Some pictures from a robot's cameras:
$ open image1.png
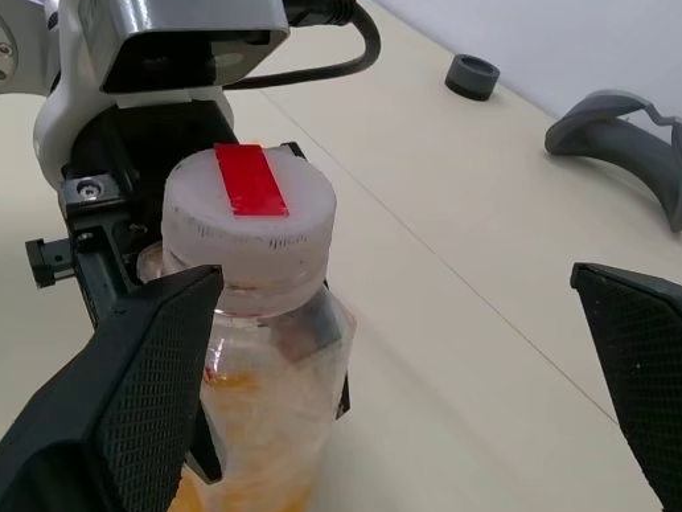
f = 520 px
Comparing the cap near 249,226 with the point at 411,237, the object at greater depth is the point at 411,237.
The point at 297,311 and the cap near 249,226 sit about 29 mm from each other.
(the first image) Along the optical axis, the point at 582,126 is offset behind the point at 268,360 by 423 mm.
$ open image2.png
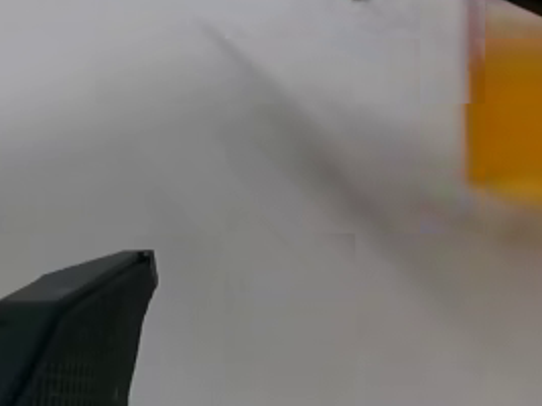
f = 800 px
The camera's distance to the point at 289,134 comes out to 362 mm.
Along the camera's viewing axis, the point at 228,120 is 370 mm out.
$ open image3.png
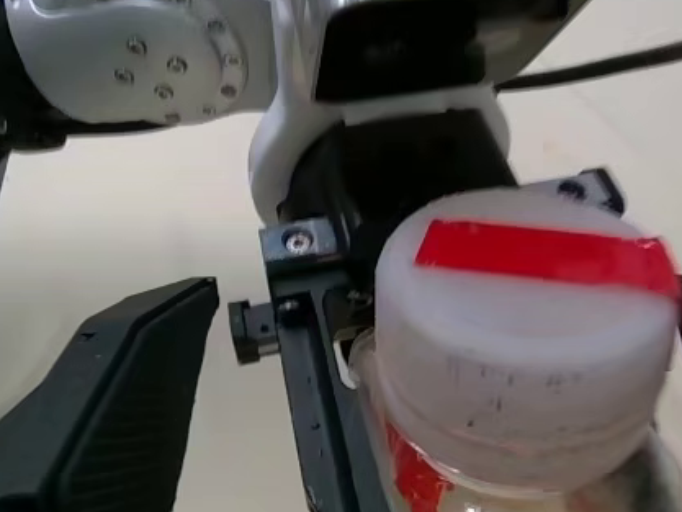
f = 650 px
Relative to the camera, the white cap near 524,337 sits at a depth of 79 mm.
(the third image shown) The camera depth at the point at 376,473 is 102 mm.
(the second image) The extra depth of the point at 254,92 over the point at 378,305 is 99 mm.
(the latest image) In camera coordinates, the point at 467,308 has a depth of 83 mm.
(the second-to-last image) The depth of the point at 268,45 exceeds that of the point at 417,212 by 94 mm.
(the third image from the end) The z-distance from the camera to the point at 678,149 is 527 mm.
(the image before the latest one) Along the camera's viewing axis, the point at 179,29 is 427 mm out.
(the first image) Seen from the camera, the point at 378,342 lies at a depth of 321 mm.
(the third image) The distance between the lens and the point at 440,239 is 93 mm.
